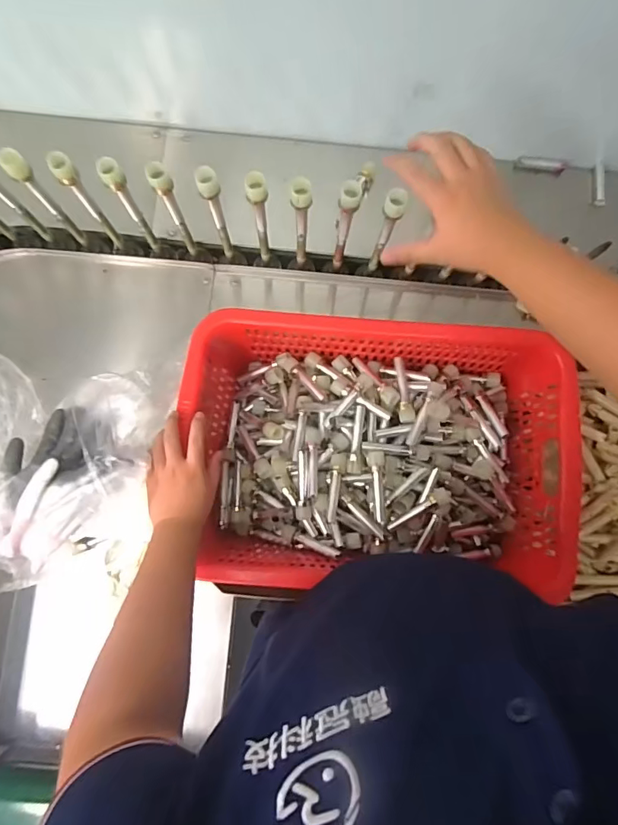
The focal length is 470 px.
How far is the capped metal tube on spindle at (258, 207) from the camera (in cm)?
57.7
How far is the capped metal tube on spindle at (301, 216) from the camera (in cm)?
57.5
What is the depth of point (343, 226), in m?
0.567
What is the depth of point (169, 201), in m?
0.569
